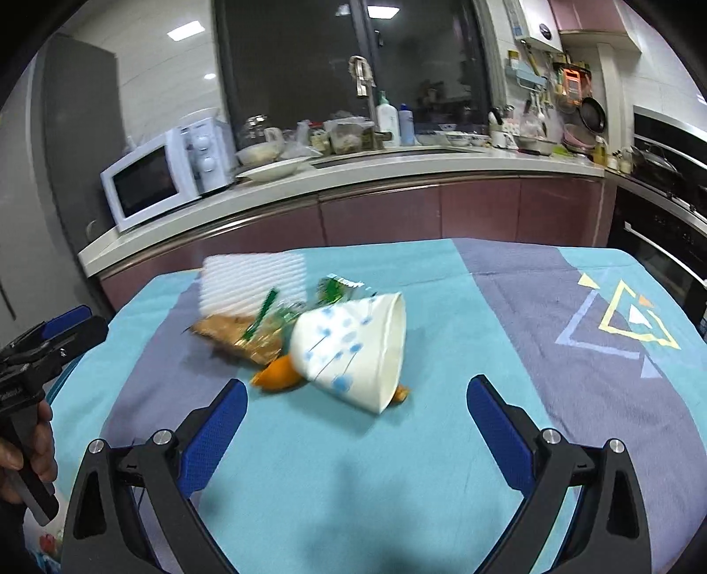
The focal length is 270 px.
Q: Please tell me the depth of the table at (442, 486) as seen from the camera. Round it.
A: Approx. 12 cm.
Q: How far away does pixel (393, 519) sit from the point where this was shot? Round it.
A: Approx. 11 cm.
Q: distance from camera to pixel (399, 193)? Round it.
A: Approx. 62 cm.
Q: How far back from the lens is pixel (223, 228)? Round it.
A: Approx. 57 cm.
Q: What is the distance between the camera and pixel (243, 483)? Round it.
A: Approx. 13 cm.
